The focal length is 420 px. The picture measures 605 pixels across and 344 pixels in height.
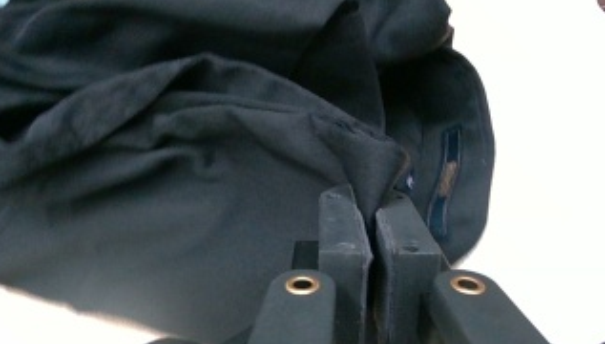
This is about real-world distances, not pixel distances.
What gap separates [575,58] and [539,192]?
4.22 inches

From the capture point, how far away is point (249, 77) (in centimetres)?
12.4

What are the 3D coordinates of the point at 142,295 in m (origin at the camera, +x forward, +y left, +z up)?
(0.154, 0.059, -0.046)

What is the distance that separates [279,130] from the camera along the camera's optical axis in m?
0.12

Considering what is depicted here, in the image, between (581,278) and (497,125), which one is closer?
(581,278)

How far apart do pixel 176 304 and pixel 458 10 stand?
0.26m

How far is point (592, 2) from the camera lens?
275 mm

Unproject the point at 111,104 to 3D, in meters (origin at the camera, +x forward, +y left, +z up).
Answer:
(0.129, 0.057, 0.020)

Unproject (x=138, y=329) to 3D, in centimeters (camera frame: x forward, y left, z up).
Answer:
(16.5, 6.5, -6.3)

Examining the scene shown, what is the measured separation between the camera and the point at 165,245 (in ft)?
0.48

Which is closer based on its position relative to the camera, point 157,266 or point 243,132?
point 243,132

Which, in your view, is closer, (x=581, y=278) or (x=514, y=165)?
(x=581, y=278)

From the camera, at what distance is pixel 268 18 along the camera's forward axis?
114mm

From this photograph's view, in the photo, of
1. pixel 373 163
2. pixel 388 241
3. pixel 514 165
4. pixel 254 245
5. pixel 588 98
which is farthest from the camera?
pixel 588 98

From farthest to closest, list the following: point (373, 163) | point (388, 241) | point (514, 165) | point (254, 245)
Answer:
1. point (514, 165)
2. point (254, 245)
3. point (373, 163)
4. point (388, 241)

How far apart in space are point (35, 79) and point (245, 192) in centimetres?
7.7

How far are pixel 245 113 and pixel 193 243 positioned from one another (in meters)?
0.05

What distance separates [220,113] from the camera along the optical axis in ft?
0.40

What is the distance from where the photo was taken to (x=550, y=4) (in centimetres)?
27.7

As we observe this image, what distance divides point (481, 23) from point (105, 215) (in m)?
0.25

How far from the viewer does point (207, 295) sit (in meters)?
0.14

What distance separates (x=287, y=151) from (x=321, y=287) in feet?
0.19

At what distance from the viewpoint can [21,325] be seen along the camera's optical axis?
172mm
